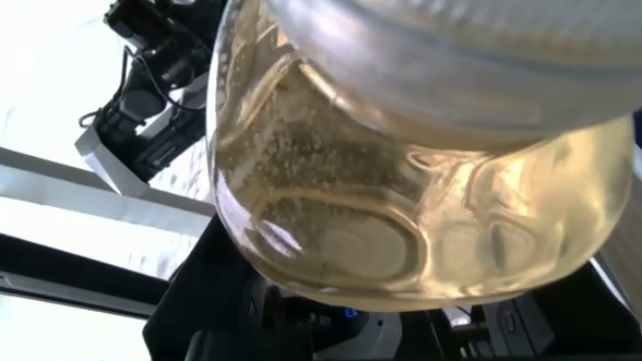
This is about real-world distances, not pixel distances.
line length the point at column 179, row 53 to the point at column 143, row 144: 16 cm.
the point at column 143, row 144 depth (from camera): 53 cm.
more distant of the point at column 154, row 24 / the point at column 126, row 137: The point at column 126, row 137.
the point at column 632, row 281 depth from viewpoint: 31 cm.
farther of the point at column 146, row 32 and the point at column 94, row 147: The point at column 94, row 147.
